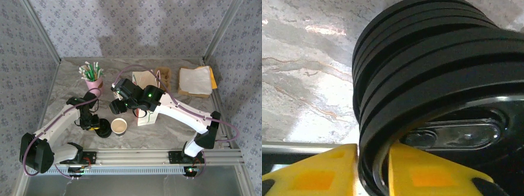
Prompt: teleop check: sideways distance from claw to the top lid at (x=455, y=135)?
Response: right by 37 millimetres

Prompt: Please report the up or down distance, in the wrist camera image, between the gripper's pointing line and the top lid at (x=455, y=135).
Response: up by 1 millimetre

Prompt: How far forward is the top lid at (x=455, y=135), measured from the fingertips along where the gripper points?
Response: 12 millimetres

